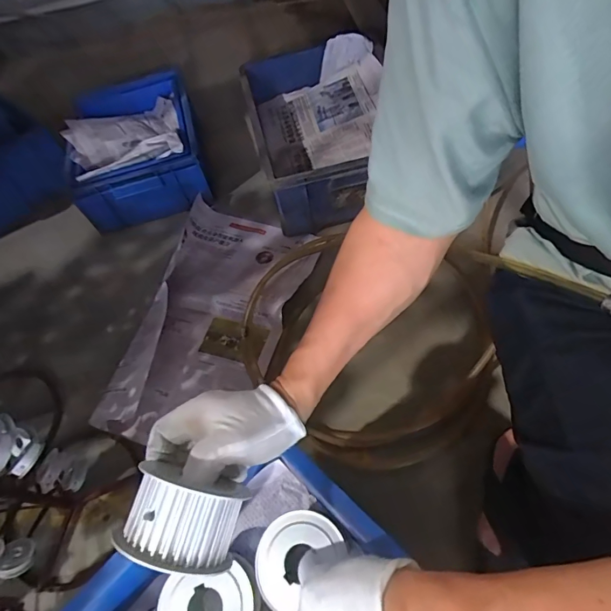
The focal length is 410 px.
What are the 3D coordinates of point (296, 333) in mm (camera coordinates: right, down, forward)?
(-18, 53, 777)

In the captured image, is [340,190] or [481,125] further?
[340,190]

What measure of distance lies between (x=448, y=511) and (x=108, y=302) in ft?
2.39

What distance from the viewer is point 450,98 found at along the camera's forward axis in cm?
23.3

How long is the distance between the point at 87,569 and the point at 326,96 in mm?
1058

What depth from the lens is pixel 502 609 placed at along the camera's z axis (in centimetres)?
21.4

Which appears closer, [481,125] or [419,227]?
[481,125]

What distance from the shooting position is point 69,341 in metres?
0.80

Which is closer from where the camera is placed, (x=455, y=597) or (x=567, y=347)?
(x=455, y=597)

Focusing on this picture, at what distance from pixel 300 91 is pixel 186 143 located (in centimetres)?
33.8

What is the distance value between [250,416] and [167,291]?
53.0 centimetres

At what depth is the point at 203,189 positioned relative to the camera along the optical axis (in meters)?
0.92

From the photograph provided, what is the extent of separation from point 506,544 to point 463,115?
0.55 meters

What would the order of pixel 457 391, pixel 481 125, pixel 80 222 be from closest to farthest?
pixel 481 125, pixel 457 391, pixel 80 222

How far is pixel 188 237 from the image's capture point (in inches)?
36.30

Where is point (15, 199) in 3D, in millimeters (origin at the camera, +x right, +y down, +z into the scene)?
(-691, -254, 971)

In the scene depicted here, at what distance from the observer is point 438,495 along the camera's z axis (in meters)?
0.59

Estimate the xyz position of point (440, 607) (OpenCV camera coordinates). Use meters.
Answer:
(0.079, 0.176, 0.237)

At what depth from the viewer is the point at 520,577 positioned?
0.730ft

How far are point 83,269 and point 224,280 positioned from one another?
0.31 m

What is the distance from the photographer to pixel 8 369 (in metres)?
0.78

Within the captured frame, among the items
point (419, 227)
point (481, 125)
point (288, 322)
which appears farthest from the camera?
point (288, 322)

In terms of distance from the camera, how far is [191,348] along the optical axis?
77.2 cm
